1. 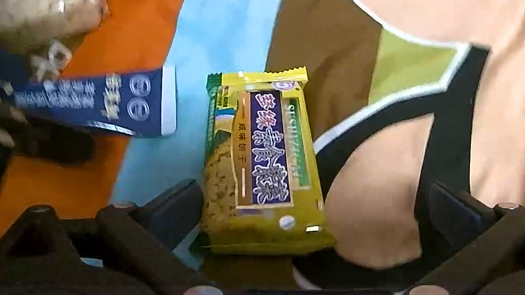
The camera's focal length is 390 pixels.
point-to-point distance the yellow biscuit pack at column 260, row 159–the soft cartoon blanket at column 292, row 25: 9.4 centimeters
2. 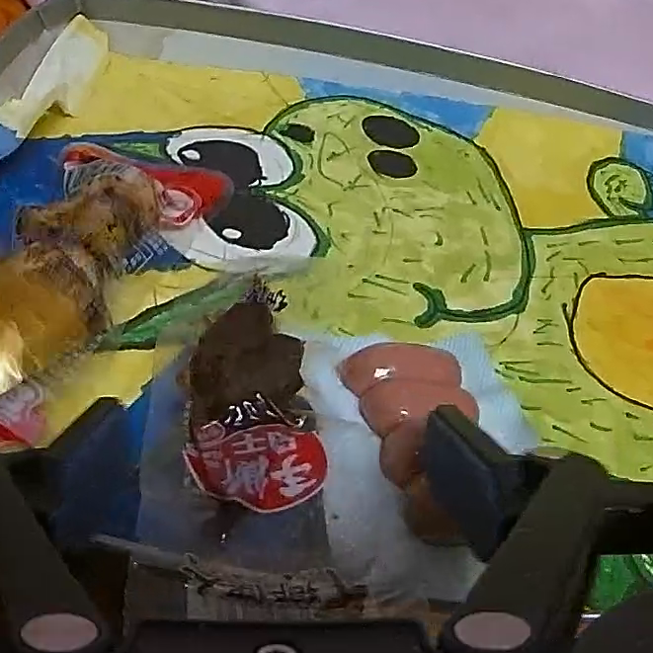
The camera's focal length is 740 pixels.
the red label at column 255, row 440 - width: 2.9 centimeters
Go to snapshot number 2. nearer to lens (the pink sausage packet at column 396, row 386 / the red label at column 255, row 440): the red label
